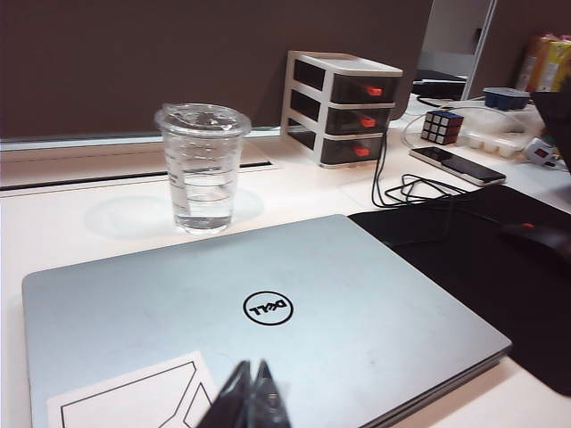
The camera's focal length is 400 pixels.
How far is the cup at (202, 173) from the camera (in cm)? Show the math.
Physical size ≈ 13.6 cm
Endpoints: (202, 103), (202, 231)
Apparent size = 231 − 103 = 128 px
Depth = focal length × physical size ÷ apparent size = 400 × 13.6 ÷ 128 = 42.5 cm
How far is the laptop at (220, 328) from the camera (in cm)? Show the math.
Physical size ≈ 33.9 cm
Endpoints: (26, 339), (474, 314)
Apparent size = √((474 − 26)² + (339 − 314)²) = 449 px
Depth = focal length × physical size ÷ apparent size = 400 × 33.9 ÷ 449 = 30.2 cm
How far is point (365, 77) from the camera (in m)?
0.621
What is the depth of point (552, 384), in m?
0.309
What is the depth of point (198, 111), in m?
0.414
